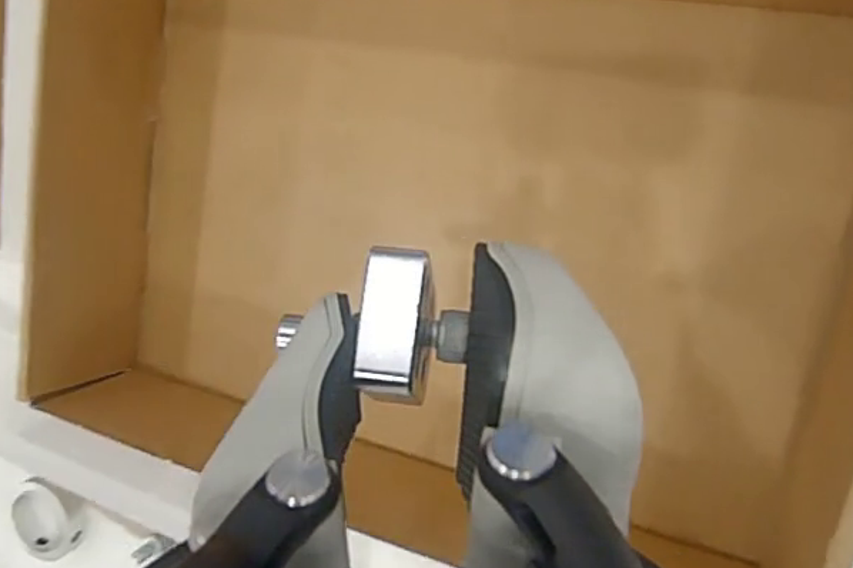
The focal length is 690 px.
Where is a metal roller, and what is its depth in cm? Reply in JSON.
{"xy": [388, 340], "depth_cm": 12.0}
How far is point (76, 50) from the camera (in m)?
0.282
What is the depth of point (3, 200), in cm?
38.6
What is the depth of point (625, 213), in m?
0.263
